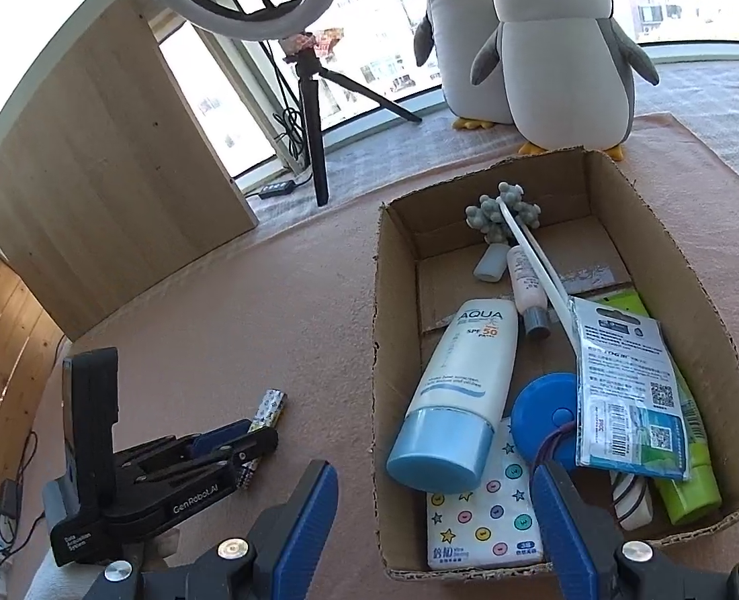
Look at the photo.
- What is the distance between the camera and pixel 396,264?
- About 11.7 inches.
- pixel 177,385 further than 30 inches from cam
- No.
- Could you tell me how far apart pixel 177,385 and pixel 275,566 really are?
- About 15.6 inches.
